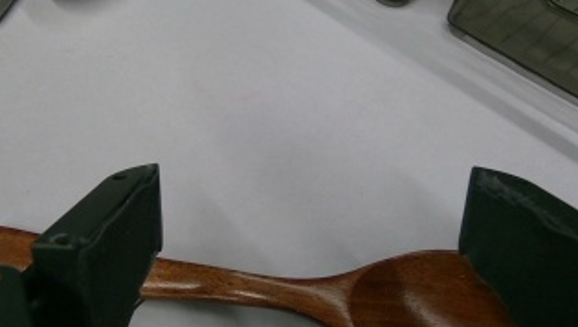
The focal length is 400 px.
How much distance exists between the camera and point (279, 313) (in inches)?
4.67

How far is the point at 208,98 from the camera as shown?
17.0 cm

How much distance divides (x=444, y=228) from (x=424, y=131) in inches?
1.72

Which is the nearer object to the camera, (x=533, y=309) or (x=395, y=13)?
(x=533, y=309)

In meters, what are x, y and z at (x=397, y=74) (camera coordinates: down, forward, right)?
(-0.041, 0.183, 0.049)

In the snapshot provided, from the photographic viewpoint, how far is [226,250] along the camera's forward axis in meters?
0.129

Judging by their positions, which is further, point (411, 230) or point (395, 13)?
point (395, 13)

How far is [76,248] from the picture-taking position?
59 millimetres

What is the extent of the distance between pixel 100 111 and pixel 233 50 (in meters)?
0.067

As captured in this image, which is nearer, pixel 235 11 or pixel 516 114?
pixel 516 114

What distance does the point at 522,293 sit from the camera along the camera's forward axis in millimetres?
77

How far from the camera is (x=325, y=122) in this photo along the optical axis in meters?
0.164

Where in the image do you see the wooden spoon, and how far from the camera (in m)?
[406, 302], 0.114 m

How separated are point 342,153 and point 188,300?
0.253 feet

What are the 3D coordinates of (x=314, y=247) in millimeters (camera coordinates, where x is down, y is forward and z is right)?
(27, 131, 8)

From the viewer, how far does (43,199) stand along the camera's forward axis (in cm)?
13.7

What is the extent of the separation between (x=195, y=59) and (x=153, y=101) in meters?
0.032

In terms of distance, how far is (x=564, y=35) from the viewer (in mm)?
164
